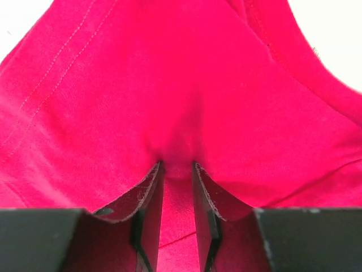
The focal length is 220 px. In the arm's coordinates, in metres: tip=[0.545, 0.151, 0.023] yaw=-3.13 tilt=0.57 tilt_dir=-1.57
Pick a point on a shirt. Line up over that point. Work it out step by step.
Shirt: at (169, 85)
Spot straight below the gripper: (177, 166)
Error right in the picture ≈ -0.004 m
Error up in the picture ≈ 0.054 m
Picture right, in the arm's axes = (cos(yaw), sin(yaw)) = (cos(-3.13), sin(-3.13)) = (-1.000, -0.012)
Picture up, in the arm's axes = (-sin(yaw), cos(yaw)) = (0.012, -1.000)
Move = error right · picture right + error up · picture up = -0.004 · (-1.000, -0.012) + 0.054 · (0.012, -1.000) = (0.005, -0.054) m
Goal = tip + move = (0.545, 0.151) + (0.005, -0.054) = (0.550, 0.097) m
Length of the move = √(0.005² + (-0.054)²) = 0.054 m
Lined up to begin with (within 0.02 m)? 0.054 ≥ 0.02, so no
